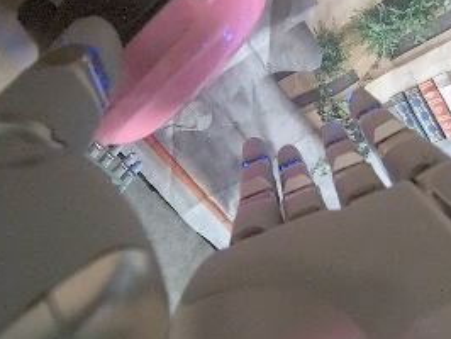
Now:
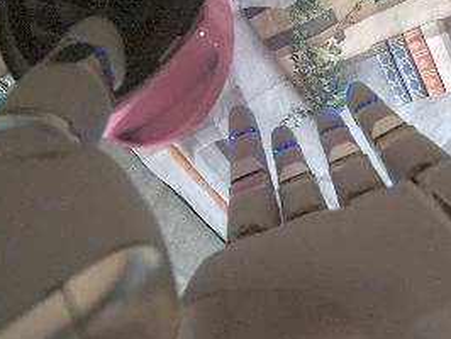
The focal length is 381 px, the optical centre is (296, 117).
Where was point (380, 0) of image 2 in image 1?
[395, 59]
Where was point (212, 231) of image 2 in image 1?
hidden
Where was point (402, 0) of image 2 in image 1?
[415, 57]
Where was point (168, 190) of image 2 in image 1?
[205, 242]
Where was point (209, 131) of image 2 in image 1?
hidden
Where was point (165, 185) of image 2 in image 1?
[202, 238]
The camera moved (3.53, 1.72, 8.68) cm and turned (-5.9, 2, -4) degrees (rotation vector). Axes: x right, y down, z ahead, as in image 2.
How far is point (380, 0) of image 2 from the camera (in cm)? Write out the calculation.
Same point in image 1: (395, 59)
Lens distortion: small, but non-square pixels can throw off triangulation
Depth ≈ 67.8 cm
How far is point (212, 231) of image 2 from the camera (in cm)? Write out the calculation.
Same point in image 1: hidden, so can't triangulate
Depth ≈ 126.0 cm
